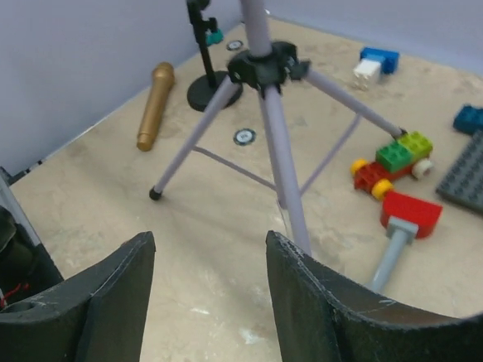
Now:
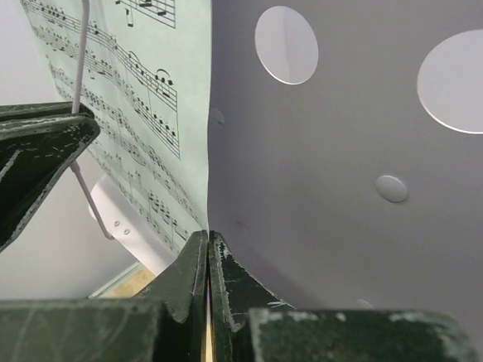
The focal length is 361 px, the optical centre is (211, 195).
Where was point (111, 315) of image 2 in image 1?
on the gripper
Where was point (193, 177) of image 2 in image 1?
out of view
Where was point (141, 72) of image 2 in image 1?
out of view
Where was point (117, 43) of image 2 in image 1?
out of view
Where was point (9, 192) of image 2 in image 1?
out of view
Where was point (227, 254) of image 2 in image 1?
on the gripper
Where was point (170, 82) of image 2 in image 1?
out of view
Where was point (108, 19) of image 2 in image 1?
out of view
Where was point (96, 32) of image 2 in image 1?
out of view
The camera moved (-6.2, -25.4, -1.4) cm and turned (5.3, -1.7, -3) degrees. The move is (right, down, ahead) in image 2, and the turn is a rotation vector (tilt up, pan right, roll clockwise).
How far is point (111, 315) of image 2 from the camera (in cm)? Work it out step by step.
In image 1: it moves with the camera, so can't triangulate
Depth ≈ 3.3 cm
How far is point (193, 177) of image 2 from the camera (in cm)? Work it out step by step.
In image 1: out of view, so can't triangulate
Depth ≈ 12.9 cm
